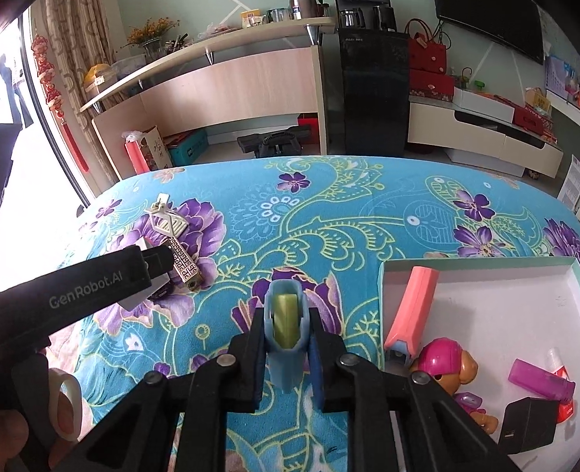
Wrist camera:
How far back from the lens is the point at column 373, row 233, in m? 0.237 m
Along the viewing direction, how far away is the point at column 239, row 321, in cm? 18.8 cm
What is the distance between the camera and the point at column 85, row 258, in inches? 10.7 in
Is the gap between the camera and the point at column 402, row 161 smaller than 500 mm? yes
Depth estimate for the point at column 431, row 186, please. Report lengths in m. 0.276 m
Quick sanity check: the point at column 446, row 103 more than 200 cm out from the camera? no
